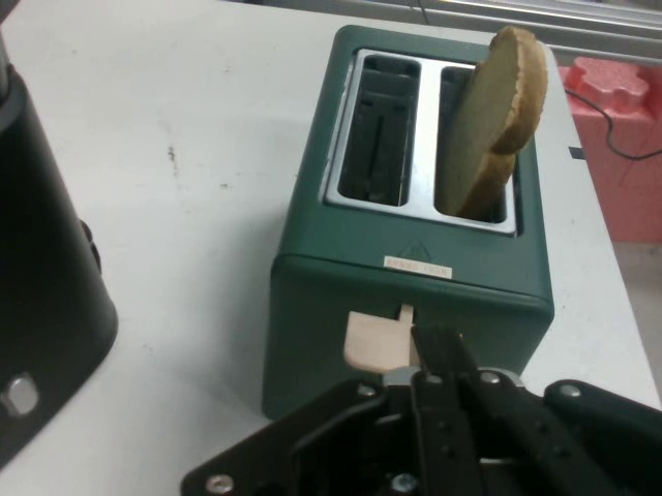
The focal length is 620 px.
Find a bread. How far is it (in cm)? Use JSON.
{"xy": [498, 116], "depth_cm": 31.1}
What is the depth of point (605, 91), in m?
1.071
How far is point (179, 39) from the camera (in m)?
0.665
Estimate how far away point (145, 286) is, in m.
0.446
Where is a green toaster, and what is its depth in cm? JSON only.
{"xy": [368, 247], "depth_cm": 28.1}
